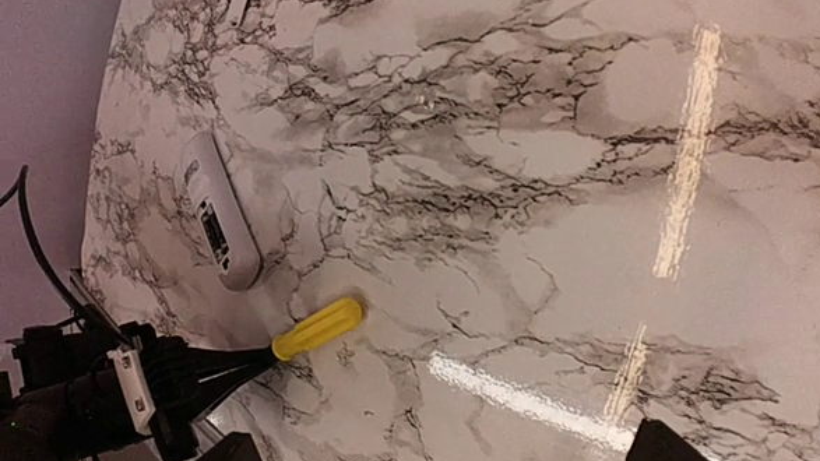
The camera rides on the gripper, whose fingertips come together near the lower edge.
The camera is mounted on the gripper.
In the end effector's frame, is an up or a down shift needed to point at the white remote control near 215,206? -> Down
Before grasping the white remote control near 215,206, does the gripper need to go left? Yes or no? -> Yes
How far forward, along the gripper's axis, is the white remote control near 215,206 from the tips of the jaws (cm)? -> ~25.9 cm
